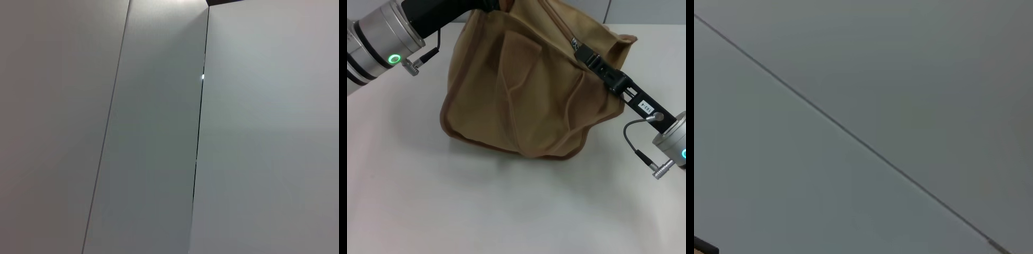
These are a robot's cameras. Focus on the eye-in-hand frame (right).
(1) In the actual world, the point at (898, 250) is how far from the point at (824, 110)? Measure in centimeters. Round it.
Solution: About 17 cm apart.
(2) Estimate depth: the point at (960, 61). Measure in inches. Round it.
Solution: It's roughly 21 in from the lens.
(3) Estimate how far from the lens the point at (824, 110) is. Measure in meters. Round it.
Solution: The point at (824, 110) sits about 0.64 m away.
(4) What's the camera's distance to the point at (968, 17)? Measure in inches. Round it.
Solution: It's 20 in away.
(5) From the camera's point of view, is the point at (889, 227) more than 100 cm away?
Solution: no
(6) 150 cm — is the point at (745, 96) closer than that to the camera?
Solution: yes
